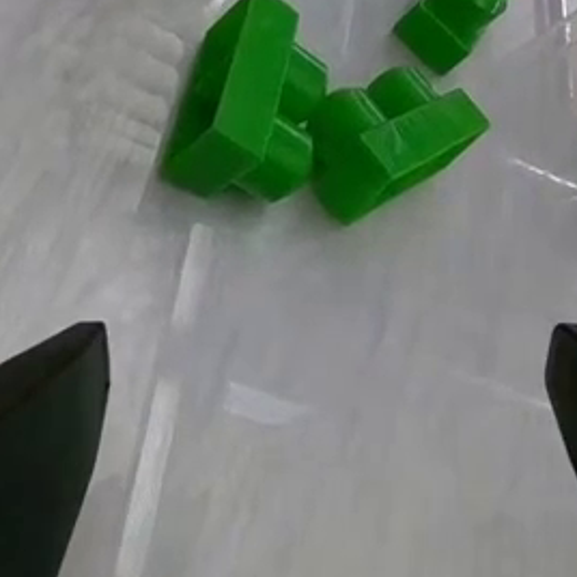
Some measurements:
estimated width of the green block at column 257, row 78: 4.0 centimeters.
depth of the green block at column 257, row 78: 21.0 centimeters.
